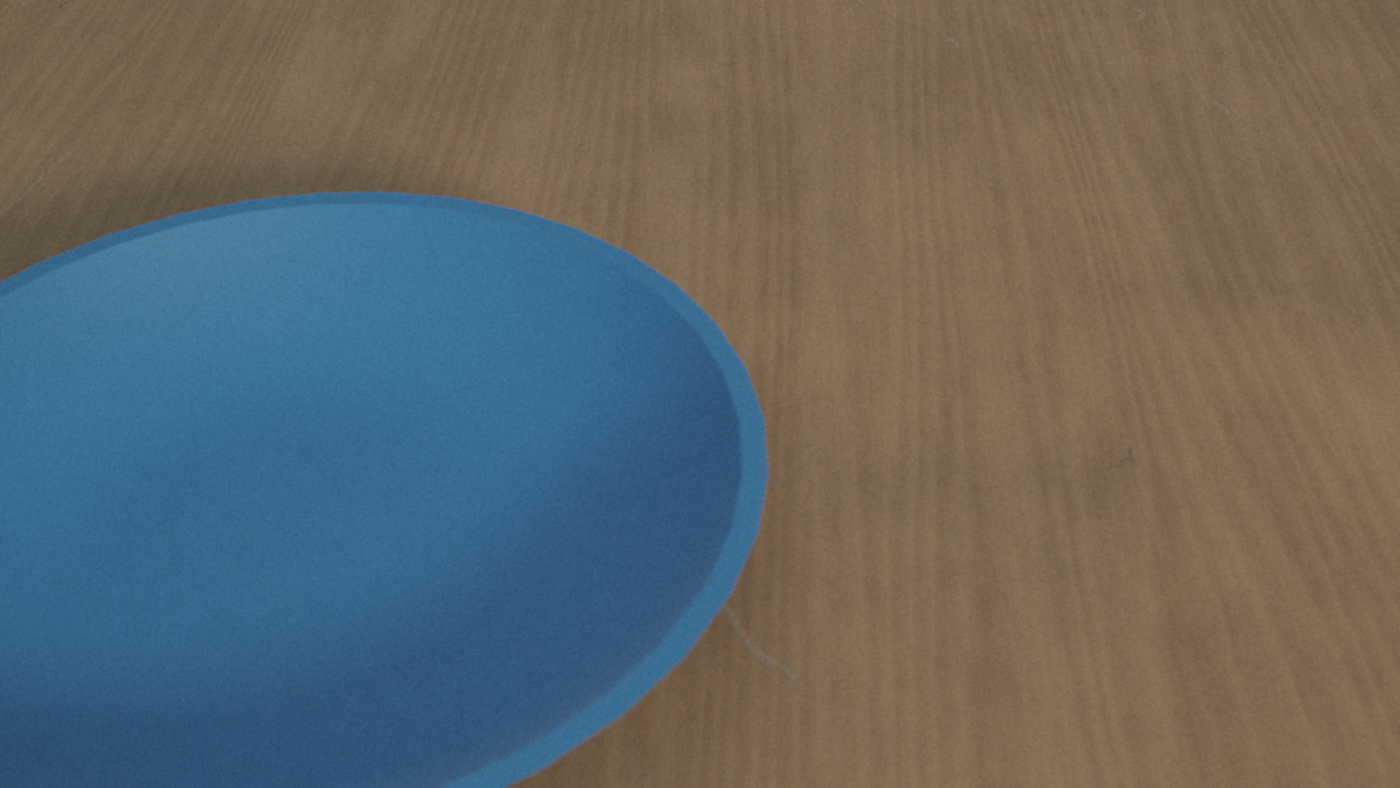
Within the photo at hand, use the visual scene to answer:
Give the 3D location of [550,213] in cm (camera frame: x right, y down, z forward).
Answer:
(-2.4, -2.9, 26.8)

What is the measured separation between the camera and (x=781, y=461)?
0.222 metres

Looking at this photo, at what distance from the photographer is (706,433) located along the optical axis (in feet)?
0.660

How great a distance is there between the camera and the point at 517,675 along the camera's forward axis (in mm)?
187

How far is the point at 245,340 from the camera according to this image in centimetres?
22.9

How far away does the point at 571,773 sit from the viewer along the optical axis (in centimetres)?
18.2

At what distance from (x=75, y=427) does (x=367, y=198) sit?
5.0 cm

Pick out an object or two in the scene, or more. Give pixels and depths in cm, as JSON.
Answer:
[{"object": "bowl", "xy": [354, 496], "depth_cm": 21.1}]

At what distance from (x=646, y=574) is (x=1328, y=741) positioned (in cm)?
7.9

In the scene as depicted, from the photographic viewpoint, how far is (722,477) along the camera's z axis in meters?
0.193

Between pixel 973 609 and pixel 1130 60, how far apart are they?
0.146m

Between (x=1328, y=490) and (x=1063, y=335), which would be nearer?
(x=1328, y=490)

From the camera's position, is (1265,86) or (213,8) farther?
(213,8)

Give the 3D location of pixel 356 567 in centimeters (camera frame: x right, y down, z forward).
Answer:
(-4.2, 2.1, 20.1)

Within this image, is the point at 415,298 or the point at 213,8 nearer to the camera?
the point at 415,298

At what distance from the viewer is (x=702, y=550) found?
186 mm

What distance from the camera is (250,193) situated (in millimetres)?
273

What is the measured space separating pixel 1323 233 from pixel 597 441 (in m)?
0.127
